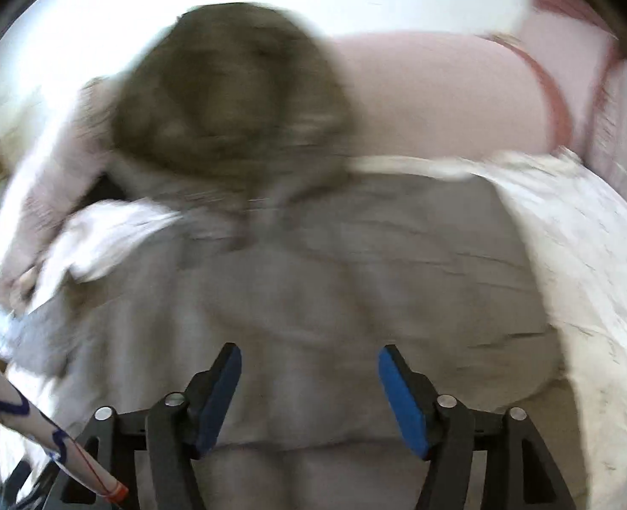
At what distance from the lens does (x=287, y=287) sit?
20.7cm

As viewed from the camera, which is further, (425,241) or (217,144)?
(217,144)

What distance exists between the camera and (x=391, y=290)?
0.603ft

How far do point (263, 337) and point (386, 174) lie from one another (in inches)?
8.80

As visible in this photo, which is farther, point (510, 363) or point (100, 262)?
point (100, 262)

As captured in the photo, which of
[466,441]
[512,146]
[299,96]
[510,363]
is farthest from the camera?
[512,146]

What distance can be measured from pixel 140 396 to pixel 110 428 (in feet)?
0.325

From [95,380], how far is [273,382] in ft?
0.482

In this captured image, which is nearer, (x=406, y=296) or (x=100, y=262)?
(x=406, y=296)

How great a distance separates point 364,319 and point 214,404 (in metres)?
0.122

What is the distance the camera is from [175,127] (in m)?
0.216

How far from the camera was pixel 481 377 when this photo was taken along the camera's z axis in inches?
4.43

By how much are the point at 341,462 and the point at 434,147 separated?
383mm

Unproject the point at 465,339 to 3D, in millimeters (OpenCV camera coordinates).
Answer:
(94, 49, 135)

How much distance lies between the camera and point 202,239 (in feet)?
0.915

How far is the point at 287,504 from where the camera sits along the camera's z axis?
10.0cm

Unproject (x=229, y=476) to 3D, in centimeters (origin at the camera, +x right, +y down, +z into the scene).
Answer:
(-5.4, 14.0, 11.6)

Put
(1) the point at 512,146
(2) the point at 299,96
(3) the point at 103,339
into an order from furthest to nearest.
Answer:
(1) the point at 512,146, (2) the point at 299,96, (3) the point at 103,339

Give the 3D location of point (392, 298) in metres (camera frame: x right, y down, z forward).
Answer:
(0.056, 0.030, 0.179)

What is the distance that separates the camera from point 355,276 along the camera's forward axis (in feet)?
0.653

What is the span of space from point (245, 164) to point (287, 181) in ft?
0.263

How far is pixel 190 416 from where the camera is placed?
6.2cm

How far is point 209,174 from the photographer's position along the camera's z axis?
29.2 centimetres
